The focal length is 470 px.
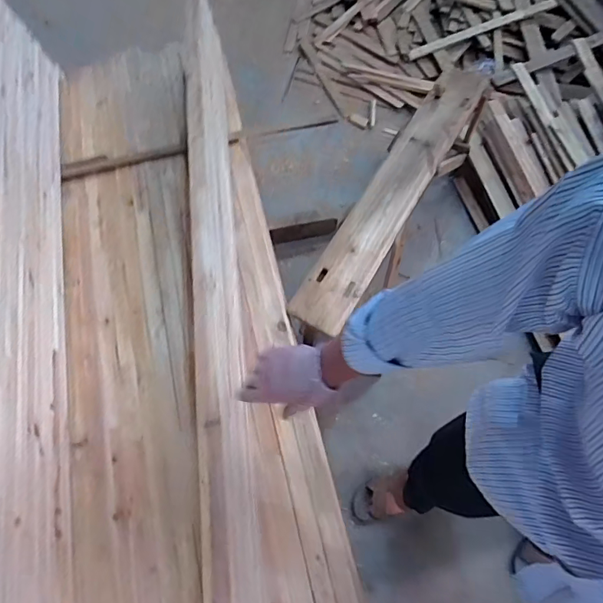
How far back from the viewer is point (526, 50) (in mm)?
1885

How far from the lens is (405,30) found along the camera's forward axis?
200.2 cm

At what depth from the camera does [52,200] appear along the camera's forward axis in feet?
4.203

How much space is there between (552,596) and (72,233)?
1.318m

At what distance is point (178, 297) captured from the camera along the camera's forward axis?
118.3cm

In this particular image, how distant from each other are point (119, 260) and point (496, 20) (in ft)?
5.799

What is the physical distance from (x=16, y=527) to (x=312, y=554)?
0.522 meters

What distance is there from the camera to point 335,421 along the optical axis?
4.737ft

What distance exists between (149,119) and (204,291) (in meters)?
0.922

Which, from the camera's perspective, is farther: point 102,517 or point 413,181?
point 413,181

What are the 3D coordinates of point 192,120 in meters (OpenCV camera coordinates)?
(-0.254, -0.425, 1.090)

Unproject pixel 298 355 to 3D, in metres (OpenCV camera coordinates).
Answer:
(-0.004, 0.083, 0.722)

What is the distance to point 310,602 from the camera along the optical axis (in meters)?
0.901

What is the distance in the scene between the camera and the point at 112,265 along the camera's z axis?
4.054ft

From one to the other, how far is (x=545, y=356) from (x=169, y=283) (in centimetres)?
93.8

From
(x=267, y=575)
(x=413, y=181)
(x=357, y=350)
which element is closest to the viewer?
(x=357, y=350)

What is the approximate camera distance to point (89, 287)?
3.897 feet

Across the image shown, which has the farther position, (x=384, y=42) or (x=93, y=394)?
(x=384, y=42)

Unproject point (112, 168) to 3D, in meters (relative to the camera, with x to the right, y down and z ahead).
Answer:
(-0.558, -0.393, 1.392)

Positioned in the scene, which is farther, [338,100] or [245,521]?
[338,100]

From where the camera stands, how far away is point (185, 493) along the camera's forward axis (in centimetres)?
98.3

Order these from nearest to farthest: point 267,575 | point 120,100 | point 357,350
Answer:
point 357,350 → point 267,575 → point 120,100

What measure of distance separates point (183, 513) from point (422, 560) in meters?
0.693
